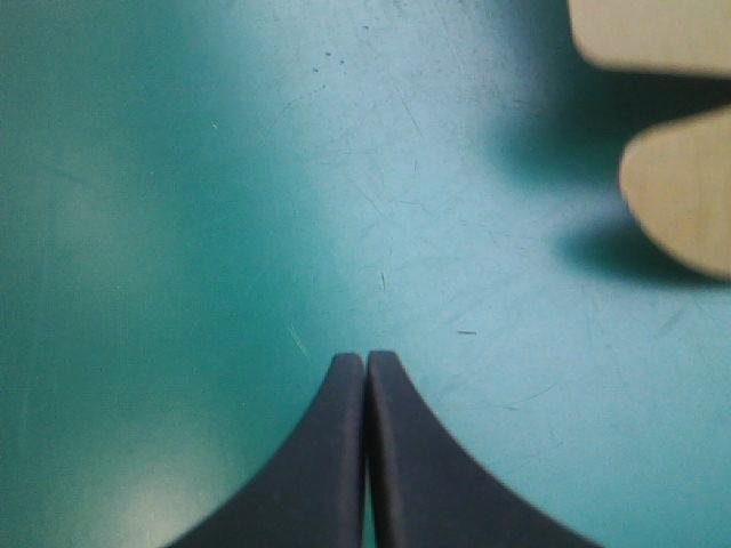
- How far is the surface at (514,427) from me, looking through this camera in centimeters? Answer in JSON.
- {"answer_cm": 27.0}
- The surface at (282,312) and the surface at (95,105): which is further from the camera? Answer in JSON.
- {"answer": "surface at (95,105)"}
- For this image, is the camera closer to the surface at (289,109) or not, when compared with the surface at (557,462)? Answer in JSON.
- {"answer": false}
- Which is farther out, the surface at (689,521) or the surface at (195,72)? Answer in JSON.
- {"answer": "surface at (195,72)"}
